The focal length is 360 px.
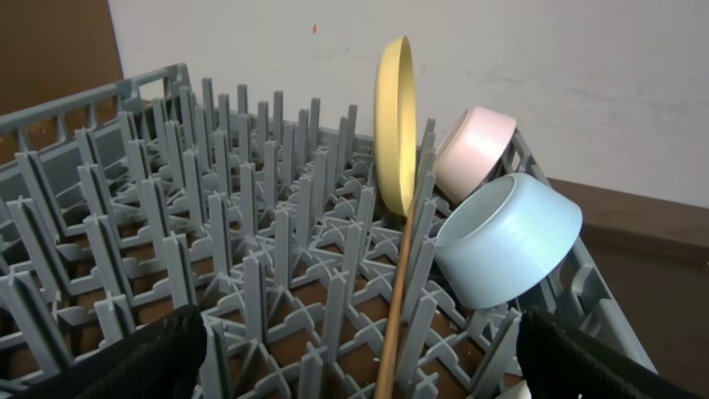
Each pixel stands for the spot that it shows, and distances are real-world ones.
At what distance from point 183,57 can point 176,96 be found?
0.14 meters

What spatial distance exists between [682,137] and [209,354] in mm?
671

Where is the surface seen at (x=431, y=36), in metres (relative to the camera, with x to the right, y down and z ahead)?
(0.108, -0.240, 0.524)

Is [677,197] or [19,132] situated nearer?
[19,132]

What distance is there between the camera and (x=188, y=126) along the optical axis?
1.661 feet

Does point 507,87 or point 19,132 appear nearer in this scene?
point 19,132

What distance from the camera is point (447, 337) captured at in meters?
0.28

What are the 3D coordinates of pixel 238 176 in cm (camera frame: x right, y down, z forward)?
(-14.3, -2.8, 43.3)

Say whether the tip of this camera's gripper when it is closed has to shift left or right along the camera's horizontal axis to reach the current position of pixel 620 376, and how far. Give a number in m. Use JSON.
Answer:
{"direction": "right", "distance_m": 0.046}

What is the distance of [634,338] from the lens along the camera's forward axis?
7.41 inches

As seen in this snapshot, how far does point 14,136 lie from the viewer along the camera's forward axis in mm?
316

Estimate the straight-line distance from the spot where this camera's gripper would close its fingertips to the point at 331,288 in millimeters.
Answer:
120

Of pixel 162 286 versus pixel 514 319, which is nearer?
pixel 514 319

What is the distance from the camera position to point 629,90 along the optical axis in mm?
507

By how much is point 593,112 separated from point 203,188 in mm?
546

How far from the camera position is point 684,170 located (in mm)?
542

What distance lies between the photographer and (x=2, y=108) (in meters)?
0.46

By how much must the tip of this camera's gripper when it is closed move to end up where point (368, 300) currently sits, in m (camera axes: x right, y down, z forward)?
(0.010, 0.052, 0.213)

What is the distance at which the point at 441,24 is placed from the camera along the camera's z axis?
51.5 cm

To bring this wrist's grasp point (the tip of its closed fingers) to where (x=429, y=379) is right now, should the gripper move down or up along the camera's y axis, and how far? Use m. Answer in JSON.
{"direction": "down", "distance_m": 0.048}

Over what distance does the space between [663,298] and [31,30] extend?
32.54 inches

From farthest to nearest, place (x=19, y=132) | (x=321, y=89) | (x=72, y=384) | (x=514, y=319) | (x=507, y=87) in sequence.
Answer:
(x=321, y=89), (x=507, y=87), (x=19, y=132), (x=514, y=319), (x=72, y=384)

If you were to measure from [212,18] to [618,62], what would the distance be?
0.61m

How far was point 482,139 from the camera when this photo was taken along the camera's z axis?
0.37 metres

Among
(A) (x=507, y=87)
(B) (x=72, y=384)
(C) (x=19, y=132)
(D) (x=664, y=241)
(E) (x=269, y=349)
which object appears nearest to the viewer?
(B) (x=72, y=384)

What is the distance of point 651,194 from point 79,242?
0.76 m

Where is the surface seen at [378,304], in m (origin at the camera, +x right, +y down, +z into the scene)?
(0.018, 0.088, 0.307)
